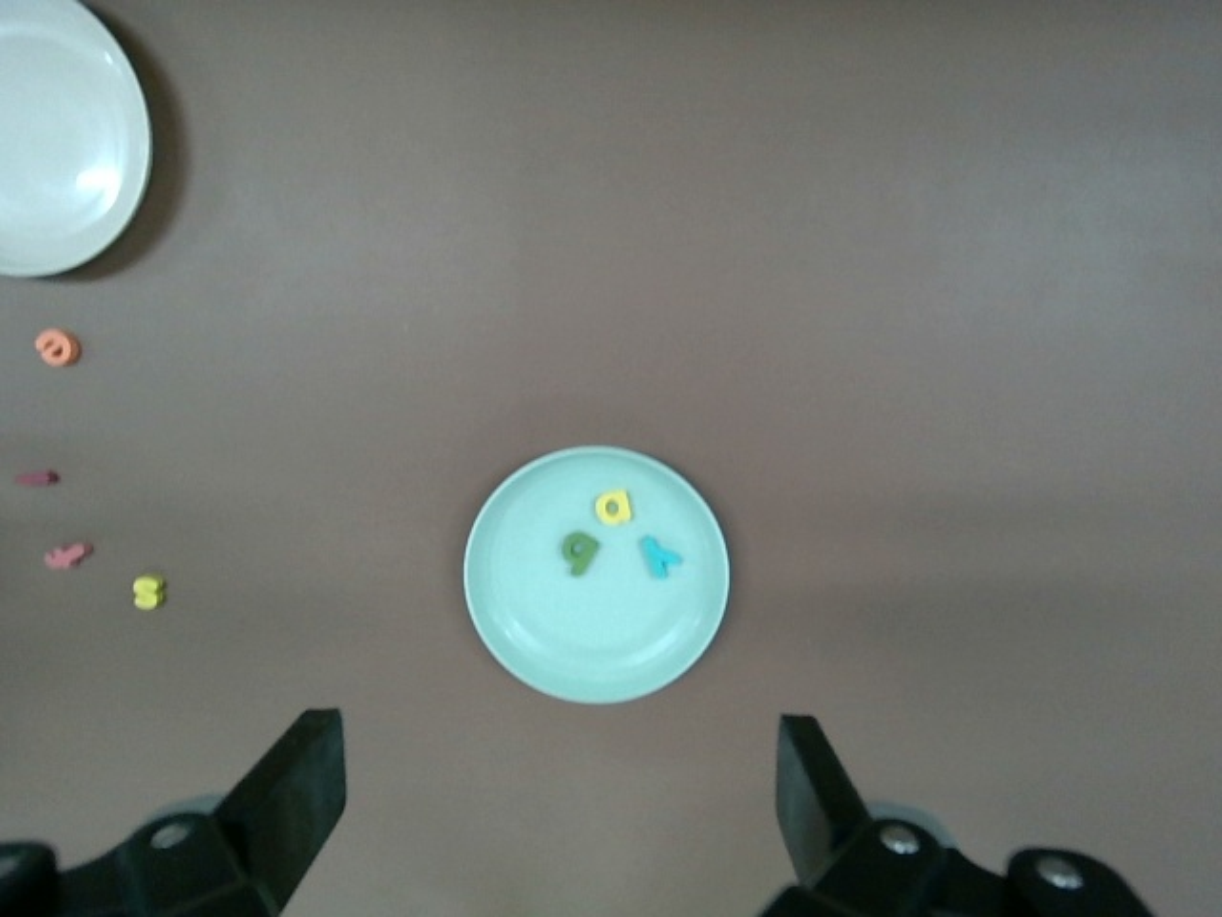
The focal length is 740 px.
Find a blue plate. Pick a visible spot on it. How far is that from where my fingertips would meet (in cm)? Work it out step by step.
Where the fingertips would meet: pixel (567, 730), depth ≈ 16.4 cm
Blue plate: pixel (596, 568), depth ≈ 57.4 cm
Ahead = object depth - fingertip depth = 57.4 - 16.4 = 41.0 cm
Right of the fingertips ≈ -0.4 cm
Down from the fingertips ≈ 2.3 cm
Straight-line distance = sqrt(ahead^2 + right^2 + down^2) = sqrt(41.0^2 + (-0.4)^2 + 2.3^2) = 41.1 cm
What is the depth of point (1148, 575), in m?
0.56
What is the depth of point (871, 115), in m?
0.52
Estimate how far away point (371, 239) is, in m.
0.54
